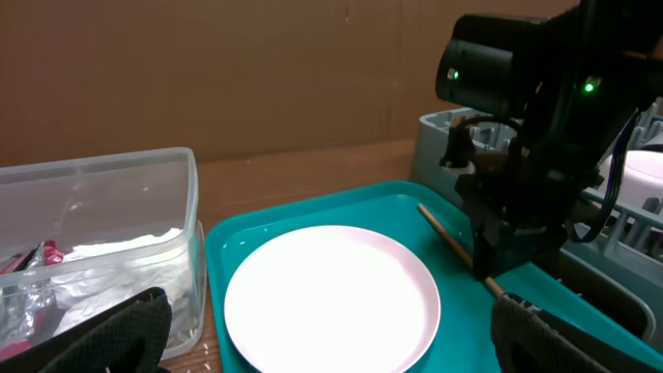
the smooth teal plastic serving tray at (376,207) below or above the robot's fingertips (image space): above
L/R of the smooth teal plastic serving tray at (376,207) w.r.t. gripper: right
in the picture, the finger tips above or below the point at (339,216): below
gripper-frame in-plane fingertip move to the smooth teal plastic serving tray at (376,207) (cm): 5.8 right / 15.1 down
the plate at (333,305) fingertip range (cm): 22.0
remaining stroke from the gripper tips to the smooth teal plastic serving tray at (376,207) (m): 0.323
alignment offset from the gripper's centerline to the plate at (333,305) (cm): 0.1 right / 15.6 down
